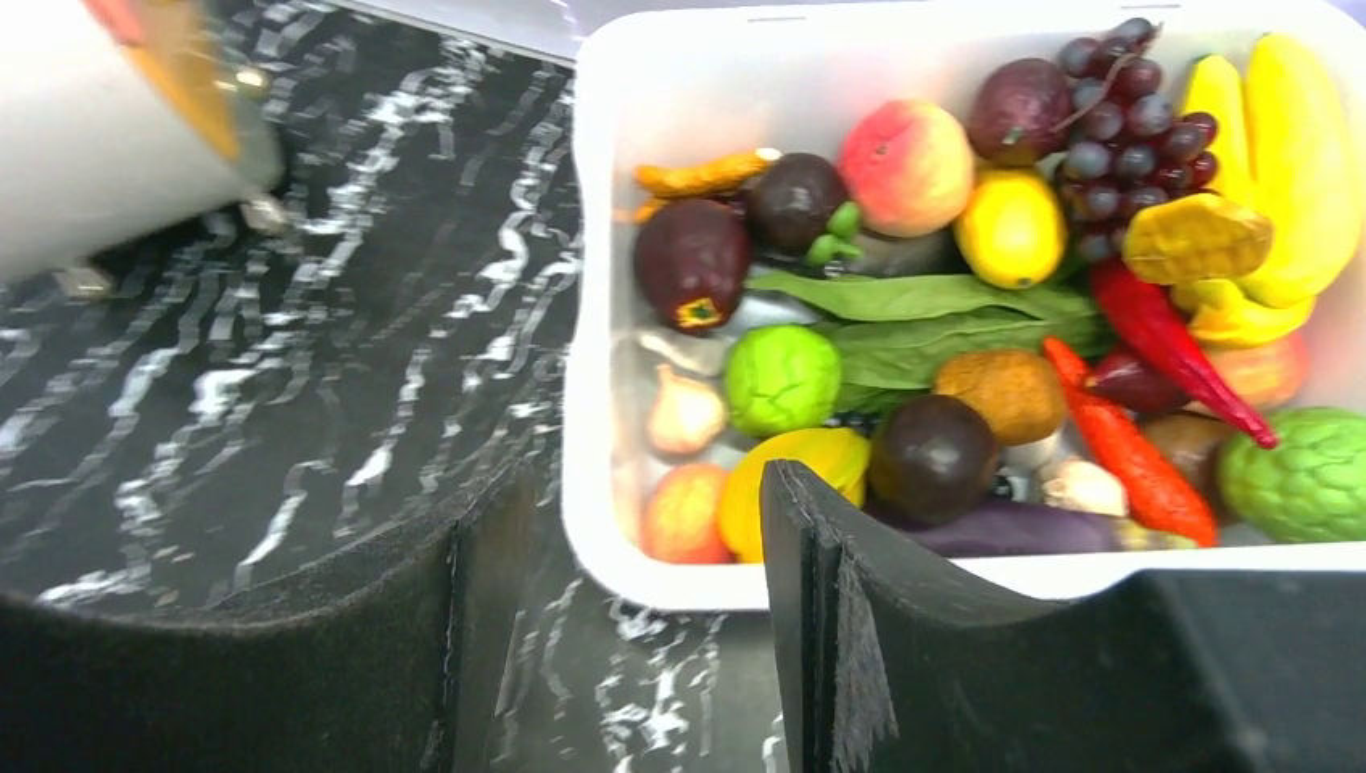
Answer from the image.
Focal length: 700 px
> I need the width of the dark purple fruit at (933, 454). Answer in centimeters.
6.1
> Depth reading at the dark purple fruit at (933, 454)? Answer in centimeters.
33.3
